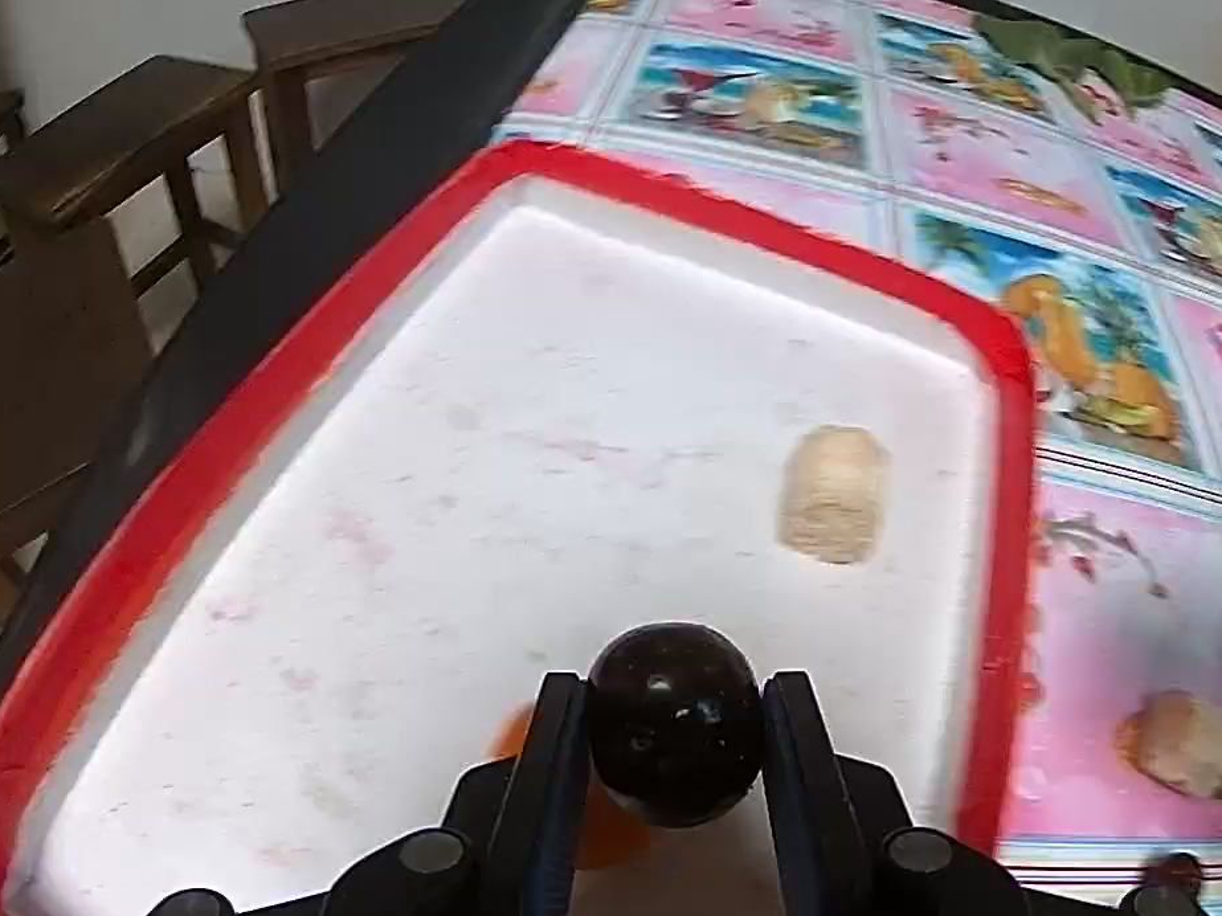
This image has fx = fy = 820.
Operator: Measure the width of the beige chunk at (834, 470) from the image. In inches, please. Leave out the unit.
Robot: 1.0
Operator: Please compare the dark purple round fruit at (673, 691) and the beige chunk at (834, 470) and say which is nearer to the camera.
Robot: dark purple round fruit
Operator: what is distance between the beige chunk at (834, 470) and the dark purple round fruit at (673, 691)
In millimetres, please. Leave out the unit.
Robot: 117
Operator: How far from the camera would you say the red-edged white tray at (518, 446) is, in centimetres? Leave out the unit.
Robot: 23.1
